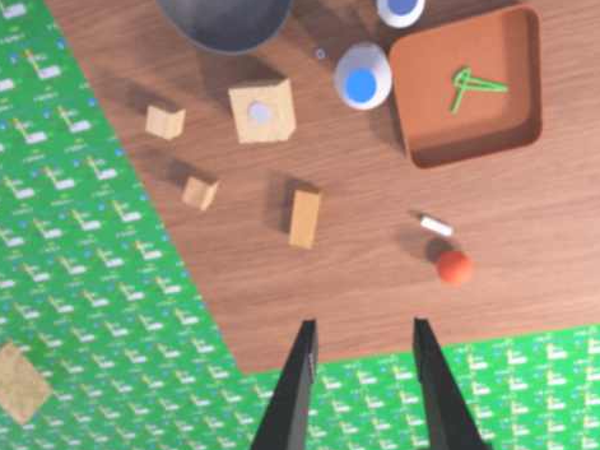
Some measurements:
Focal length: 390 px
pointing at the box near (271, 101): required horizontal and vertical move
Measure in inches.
left: 4 inches, then up: 0 inches
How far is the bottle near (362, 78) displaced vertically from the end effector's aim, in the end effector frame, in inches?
up: 2 inches
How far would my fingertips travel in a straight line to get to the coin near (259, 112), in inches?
17 inches
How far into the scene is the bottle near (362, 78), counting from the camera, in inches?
14 inches
